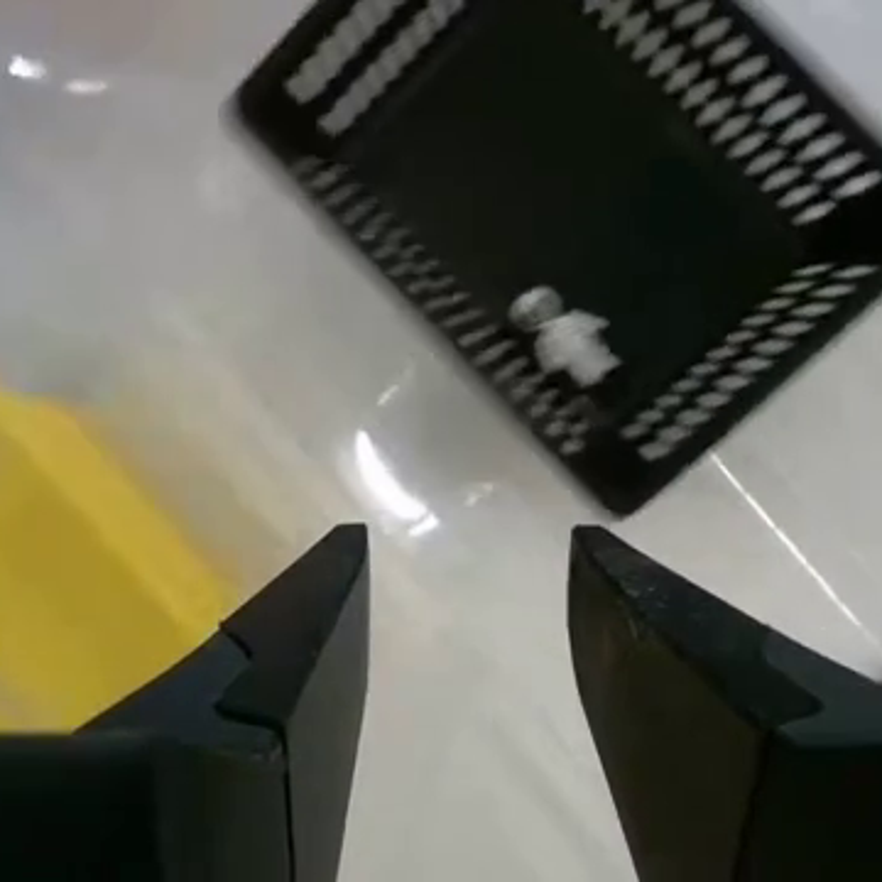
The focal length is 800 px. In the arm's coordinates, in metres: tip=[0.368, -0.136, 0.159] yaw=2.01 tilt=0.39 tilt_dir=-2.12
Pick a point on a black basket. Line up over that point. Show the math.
Black basket: at (709, 150)
Spot straight below the gripper: (546, 476)
Error right in the picture ≈ 0.049 m
Error up in the picture ≈ 0.101 m
Picture right, in the arm's axes = (cos(yaw), sin(yaw)) = (cos(2.01), sin(2.01)) = (-0.425, 0.905)
Picture up, in the arm's axes = (-sin(yaw), cos(yaw)) = (-0.905, -0.425)
Move = error right × picture right + error up × picture up = 0.049 × (-0.425, 0.905) + 0.101 × (-0.905, -0.425) = (-0.112, 0.001) m
Goal = tip + move = (0.368, -0.136) + (-0.112, 0.001) = (0.256, -0.135) m
Distance to move = √((-0.112)² + 0.001²) = 0.112 m
Lined up to begin with (within 0.02 m)? 0.112 ≥ 0.02, so no
